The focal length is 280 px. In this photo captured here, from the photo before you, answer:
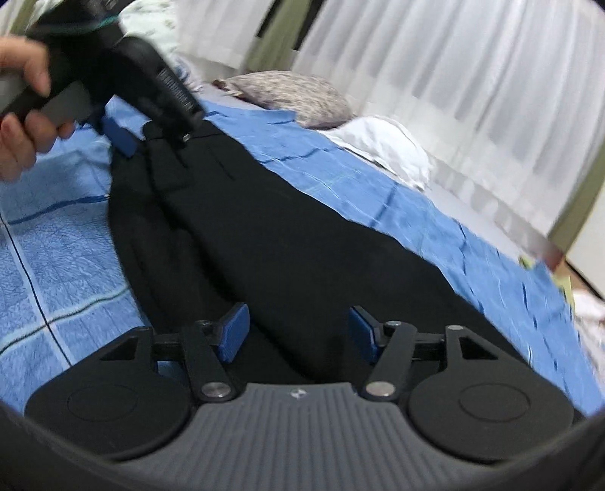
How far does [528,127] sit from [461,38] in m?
0.664

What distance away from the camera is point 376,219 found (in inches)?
18.34

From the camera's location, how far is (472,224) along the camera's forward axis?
1017 millimetres

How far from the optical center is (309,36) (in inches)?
61.06

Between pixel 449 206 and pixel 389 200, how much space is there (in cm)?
68.3

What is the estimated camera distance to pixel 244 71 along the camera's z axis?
1.652m

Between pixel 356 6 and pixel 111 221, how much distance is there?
1.983 metres

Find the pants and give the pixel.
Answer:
[264,234]

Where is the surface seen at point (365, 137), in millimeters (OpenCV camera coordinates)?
(260, -419, 1062)

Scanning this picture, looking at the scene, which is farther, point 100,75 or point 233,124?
point 233,124

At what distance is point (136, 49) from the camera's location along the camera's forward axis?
0.118 metres

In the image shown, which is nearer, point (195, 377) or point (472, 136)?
point (195, 377)

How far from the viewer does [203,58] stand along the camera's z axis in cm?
132.7

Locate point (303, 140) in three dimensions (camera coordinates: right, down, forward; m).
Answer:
(0.006, -0.268, 0.714)

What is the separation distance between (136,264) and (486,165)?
180.1 cm

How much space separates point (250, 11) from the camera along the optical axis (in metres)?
1.298

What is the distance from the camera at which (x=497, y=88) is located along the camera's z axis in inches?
46.27

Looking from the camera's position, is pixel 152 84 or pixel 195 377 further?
pixel 152 84
